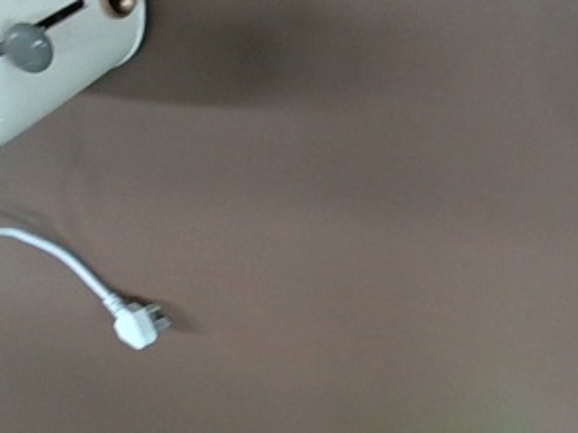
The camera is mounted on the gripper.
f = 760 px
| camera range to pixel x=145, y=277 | 636 mm |
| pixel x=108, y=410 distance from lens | 765 mm |
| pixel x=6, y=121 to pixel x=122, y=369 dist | 384 mm |
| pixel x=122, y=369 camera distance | 719 mm |
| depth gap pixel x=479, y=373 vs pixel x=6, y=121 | 181 mm |
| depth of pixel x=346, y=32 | 451 mm |
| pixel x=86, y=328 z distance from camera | 703 mm |
